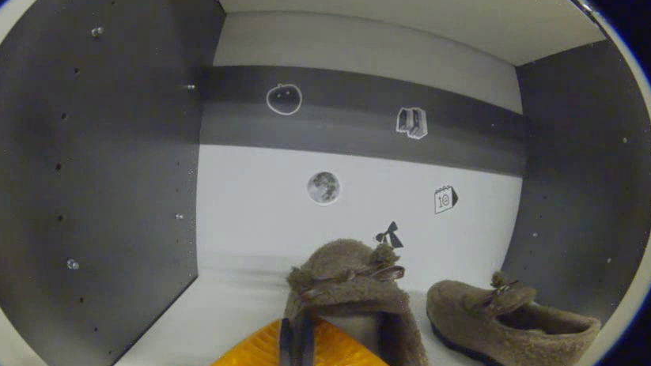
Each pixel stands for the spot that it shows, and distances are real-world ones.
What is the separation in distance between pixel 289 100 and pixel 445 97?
0.677 ft

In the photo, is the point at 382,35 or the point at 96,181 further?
the point at 382,35

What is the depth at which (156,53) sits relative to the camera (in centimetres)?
14.3

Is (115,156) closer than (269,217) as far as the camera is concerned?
Yes

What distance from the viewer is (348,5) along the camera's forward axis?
0.799 ft

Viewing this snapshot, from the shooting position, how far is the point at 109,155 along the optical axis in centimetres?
11.9

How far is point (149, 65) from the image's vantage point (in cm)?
14.0

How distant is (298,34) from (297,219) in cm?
26.1

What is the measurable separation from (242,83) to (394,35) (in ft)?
0.70

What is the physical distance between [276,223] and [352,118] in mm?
168

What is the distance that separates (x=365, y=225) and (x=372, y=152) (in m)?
0.10

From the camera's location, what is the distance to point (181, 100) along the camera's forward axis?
207 millimetres

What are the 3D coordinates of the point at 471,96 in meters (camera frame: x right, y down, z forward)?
(0.213, -0.139, 0.299)

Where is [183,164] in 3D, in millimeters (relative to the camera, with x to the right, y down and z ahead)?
(-149, -23, 238)

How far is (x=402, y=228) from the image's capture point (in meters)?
0.31

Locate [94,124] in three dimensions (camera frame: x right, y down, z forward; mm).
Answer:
(-133, -42, 98)

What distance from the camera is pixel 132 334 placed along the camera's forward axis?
0.438 ft

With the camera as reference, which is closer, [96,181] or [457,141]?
[96,181]

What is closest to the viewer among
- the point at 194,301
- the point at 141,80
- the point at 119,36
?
the point at 119,36

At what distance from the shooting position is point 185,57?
191mm

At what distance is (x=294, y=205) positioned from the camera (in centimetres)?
29.4

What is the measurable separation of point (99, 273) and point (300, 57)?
0.31m

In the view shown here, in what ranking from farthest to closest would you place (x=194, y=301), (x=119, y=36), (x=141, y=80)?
(x=194, y=301), (x=141, y=80), (x=119, y=36)
